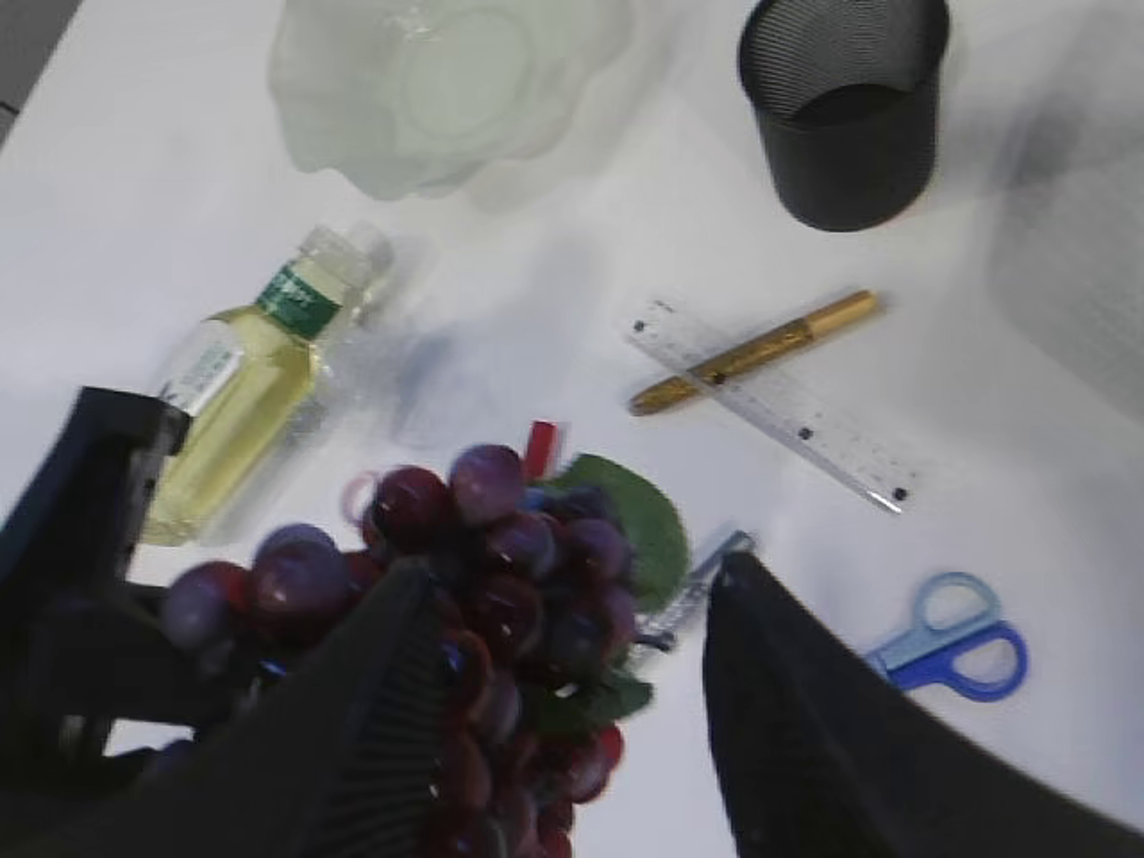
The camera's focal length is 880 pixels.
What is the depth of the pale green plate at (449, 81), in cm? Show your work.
Real size ≈ 18.8 cm
Opposite edges: (274, 100), (580, 100)
Size in the image = 580 − 274 = 306 px
Depth = focal length × real size ÷ size in the image = 880 × 18.8 ÷ 306 = 54.1 cm
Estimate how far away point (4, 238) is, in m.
0.694
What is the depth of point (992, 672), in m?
0.371
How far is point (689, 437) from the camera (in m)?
0.447
